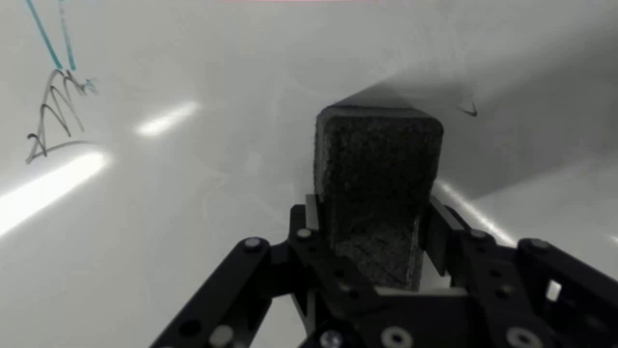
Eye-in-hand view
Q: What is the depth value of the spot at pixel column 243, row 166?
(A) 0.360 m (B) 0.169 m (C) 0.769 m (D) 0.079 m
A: B
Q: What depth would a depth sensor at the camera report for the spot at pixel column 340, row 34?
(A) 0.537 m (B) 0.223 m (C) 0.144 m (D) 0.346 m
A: C
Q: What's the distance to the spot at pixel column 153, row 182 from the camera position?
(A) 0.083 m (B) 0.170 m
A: B
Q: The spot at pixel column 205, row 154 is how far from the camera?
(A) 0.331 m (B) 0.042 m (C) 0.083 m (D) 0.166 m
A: D
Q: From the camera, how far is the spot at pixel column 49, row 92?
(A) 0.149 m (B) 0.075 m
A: A
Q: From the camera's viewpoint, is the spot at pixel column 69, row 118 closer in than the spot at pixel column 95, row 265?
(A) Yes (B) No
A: A
